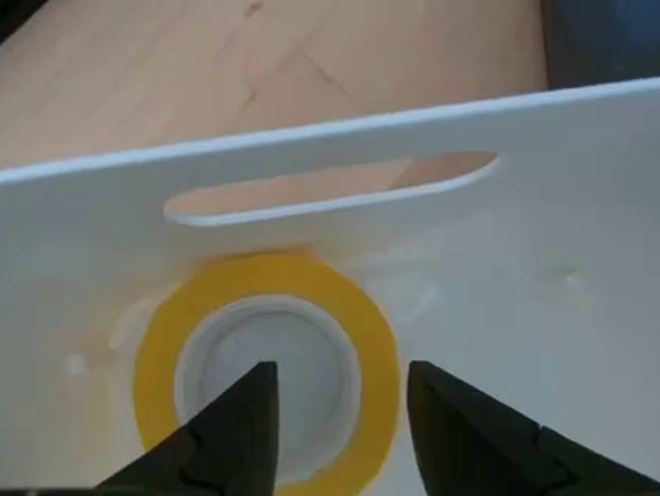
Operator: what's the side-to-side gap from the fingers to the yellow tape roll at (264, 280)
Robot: 1.7cm left
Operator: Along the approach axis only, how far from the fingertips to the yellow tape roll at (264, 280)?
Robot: 1.4cm
